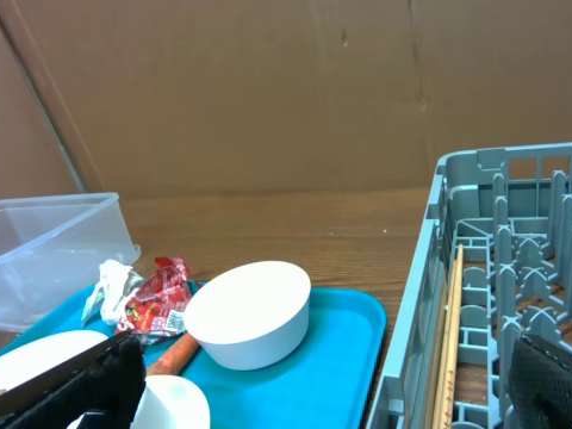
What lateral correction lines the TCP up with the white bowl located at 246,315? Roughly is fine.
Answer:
8 centimeters left
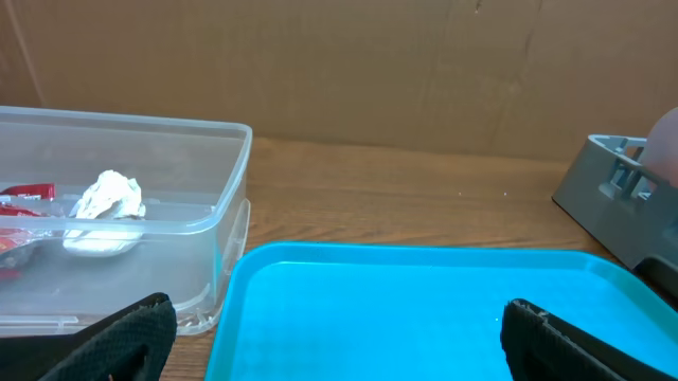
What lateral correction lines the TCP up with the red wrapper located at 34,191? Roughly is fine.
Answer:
32 centimeters left
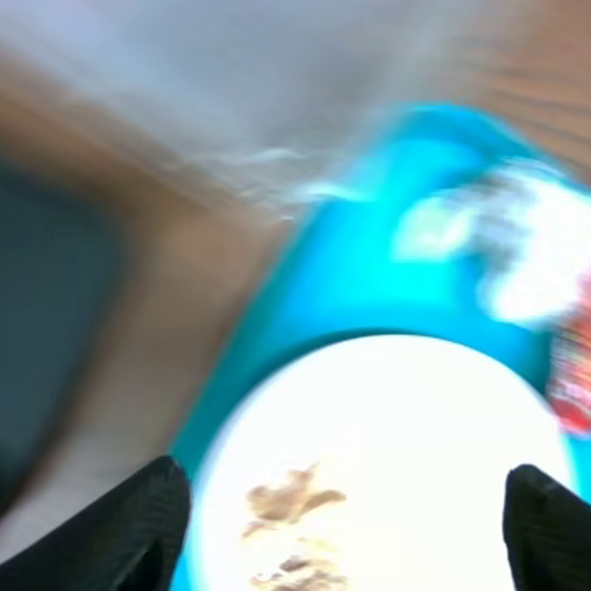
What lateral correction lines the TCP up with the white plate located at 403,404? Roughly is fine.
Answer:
3 centimeters right
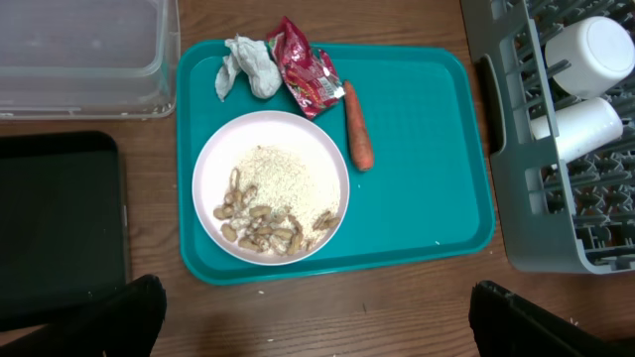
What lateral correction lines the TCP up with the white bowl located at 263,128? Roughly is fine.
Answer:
7 centimeters left
